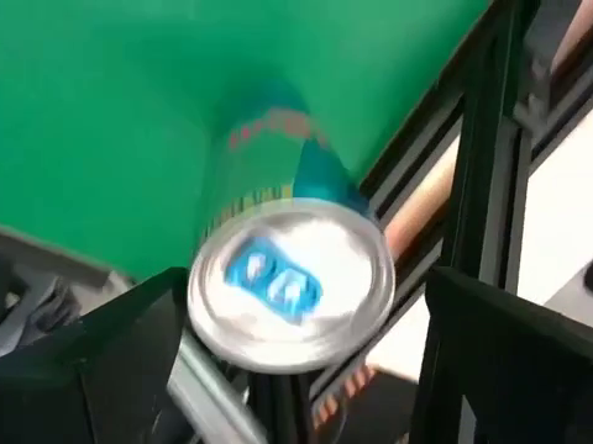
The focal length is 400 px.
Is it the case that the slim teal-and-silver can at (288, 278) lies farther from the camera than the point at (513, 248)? No
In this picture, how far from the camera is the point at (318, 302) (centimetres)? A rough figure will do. 11 centimetres
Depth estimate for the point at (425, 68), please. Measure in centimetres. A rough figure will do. 21 centimetres
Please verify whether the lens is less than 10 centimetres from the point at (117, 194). No
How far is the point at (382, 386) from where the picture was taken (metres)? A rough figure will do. 0.33 metres
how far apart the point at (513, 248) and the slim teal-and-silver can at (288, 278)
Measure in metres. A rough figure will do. 0.10 metres
